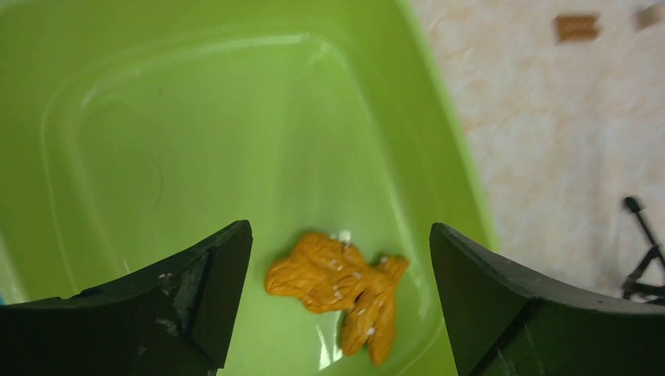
Prompt: Which is closer to where the photo was taken from, point [94, 231] or point [250, 240]? Tell me briefly.
Response: The closer one is point [250, 240].

Prompt: Point [461, 258] and point [481, 137]: which of them is farther from the lens? Tell me briefly.
Response: Point [481, 137] is deeper.

Prompt: What is the distance between the camera and point [182, 160]? Use metres. Tell me briefly.
Response: Roughly 0.255 m.

Prompt: What's the camera depth reading for point [106, 42]? Use metres. Tell me briefly.
Response: 0.212 m or so.

Prompt: So is point [162, 153] further from the camera than 0.1 m, would you say? Yes or no?
Response: Yes

Prompt: Length of the straight line joining point [162, 153] and point [106, 42]? Use metres. Tell me briefly.
Response: About 0.078 m apart.

Prompt: How far off is point [182, 160] from point [481, 137]? Use metres. Tell me briefly.
Response: Approximately 0.296 m.

